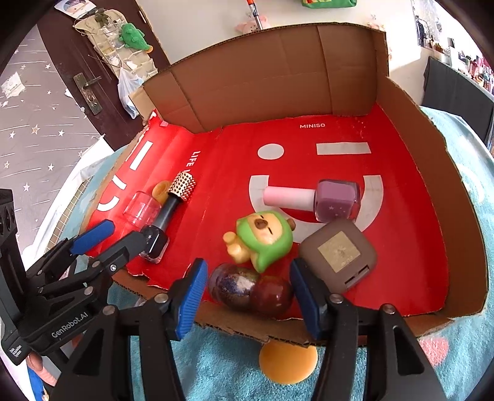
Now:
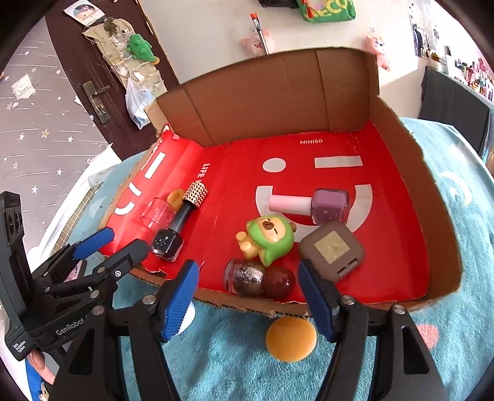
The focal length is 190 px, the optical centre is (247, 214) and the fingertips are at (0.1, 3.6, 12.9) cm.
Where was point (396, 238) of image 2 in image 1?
[411, 239]
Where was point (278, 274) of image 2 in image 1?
[272, 286]
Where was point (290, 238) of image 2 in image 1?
[289, 239]
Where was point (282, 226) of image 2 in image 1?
[278, 224]
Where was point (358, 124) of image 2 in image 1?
[365, 108]
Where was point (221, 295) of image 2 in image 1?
[206, 309]
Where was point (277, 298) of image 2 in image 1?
[272, 314]
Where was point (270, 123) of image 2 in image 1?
[266, 105]
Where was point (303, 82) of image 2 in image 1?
[302, 60]
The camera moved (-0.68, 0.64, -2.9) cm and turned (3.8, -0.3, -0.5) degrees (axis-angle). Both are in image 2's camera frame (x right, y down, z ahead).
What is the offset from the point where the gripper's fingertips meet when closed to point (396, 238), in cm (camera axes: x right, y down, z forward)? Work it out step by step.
Same point in image 1: (411, 239)
Lens distortion: too large to triangulate
Depth by eye: about 13.3 cm
Right of the camera: about 13.7 cm
Down from the camera: about 2.2 cm
Offset = (right, down, depth) - fingertips = (13.7, 2.2, 13.3) - (0.1, 3.6, 12.9) = (13.6, -1.4, 0.4) cm
Would closing now pinch that exact spot? no
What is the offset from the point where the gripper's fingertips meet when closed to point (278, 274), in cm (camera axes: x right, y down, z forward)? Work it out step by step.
Same point in image 1: (272, 286)
Lens distortion: small
Without the rotation = (272, 286) rotated by (-3.8, 0.3, 0.5) degrees = (273, 301)
Parallax in y = 301 - 274 = 27 px
Pixels from centre = 301 - 214 = 87 px
Depth = (focal length * move down - pixels from centre * move ahead) / parallax = (190 * 0.64 - 87 * (-2.9)) / 27 = (121.6 - (-252.3)) / 27 = 373.9 / 27 = 13.8 cm
Right of the camera: about 2.3 cm
Down from the camera: about 4.7 cm
Offset = (right, down, depth) - fingertips = (2.3, 4.7, 13.8) - (0.1, 3.6, 12.9) = (2.2, 1.1, 0.9) cm
Would closing now pinch that exact spot? maybe
